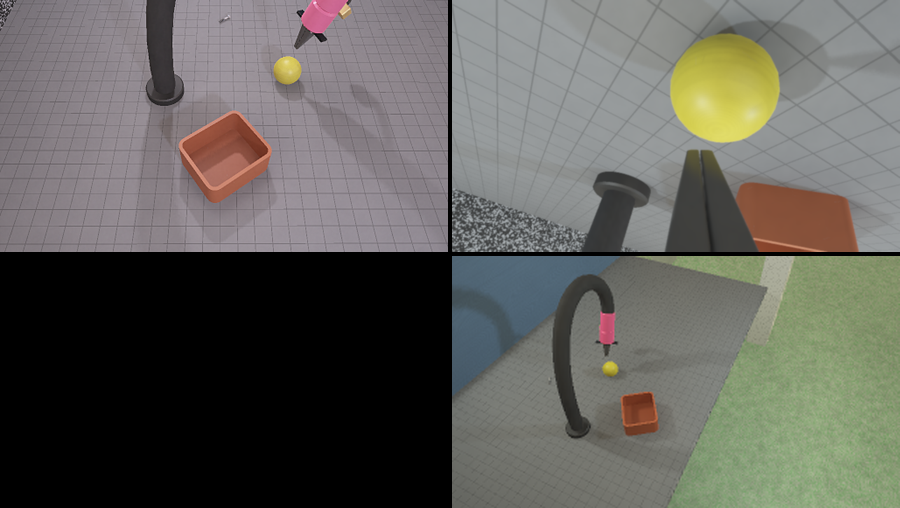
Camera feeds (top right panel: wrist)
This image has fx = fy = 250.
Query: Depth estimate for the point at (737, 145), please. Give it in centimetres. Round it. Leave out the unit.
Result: 26
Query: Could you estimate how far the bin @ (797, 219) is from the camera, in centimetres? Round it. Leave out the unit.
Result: 29
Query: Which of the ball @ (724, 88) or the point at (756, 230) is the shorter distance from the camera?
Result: ball @ (724, 88)
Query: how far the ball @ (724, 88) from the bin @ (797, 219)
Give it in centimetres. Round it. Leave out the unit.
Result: 23
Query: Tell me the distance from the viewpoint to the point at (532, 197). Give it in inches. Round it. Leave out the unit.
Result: 23
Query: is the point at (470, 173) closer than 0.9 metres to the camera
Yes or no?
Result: Yes
